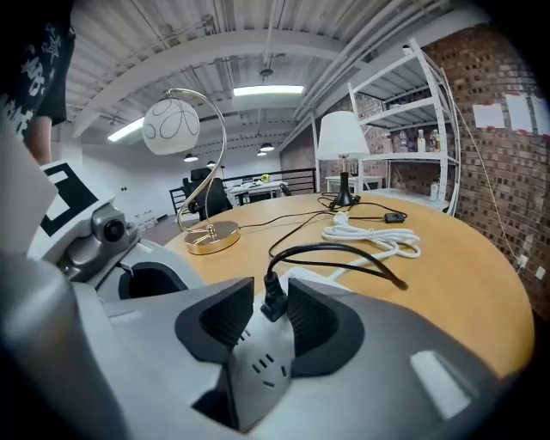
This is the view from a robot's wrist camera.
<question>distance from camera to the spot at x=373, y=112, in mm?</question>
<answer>Maybe 1233 mm.</answer>
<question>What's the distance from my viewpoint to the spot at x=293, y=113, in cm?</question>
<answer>Roughly 295.1 cm from the viewpoint.</answer>
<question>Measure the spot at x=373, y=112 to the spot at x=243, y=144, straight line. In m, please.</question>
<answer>The distance is about 4.253 m.</answer>
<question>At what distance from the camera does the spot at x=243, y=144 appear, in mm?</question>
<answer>Depth: 4412 mm.</answer>
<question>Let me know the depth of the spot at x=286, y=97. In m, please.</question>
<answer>I'd estimate 2.157 m.</answer>
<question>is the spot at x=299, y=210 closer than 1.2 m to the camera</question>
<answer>Yes</answer>
